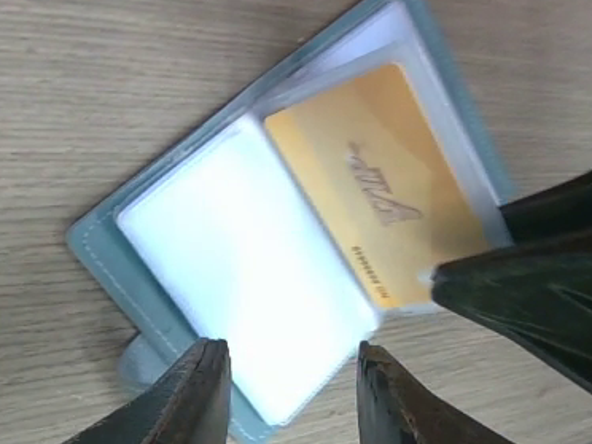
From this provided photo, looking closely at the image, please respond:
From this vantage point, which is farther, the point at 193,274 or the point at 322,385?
the point at 322,385

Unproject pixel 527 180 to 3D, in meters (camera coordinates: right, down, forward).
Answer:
(0.108, -0.019, 0.292)

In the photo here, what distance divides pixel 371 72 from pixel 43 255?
0.110 m

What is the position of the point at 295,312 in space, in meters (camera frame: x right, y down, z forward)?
(0.000, 0.033, 0.222)

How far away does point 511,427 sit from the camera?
0.297 meters

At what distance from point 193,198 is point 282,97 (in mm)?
45

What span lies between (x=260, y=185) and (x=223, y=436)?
0.320 ft

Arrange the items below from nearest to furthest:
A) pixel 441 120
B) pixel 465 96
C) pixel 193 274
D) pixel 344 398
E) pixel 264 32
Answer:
pixel 441 120 < pixel 193 274 < pixel 264 32 < pixel 344 398 < pixel 465 96

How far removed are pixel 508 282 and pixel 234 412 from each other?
0.102 m

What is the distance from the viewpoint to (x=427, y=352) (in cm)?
26.6

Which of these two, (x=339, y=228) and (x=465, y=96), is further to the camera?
(x=465, y=96)

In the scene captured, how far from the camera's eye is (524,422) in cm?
30.1

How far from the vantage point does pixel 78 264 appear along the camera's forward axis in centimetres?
19.4

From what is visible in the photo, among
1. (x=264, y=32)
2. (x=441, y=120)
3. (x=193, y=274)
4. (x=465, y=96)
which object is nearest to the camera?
(x=441, y=120)

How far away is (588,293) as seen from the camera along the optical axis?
165mm

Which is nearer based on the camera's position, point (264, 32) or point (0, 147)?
point (0, 147)

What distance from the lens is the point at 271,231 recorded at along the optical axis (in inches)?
8.51

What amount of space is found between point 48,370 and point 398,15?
177 mm

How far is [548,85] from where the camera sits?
0.295 meters

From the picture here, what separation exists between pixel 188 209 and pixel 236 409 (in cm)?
7.1

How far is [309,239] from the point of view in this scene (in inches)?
8.83

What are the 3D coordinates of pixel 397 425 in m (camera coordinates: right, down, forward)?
(0.015, 0.030, 0.090)

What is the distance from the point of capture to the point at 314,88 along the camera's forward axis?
199 mm
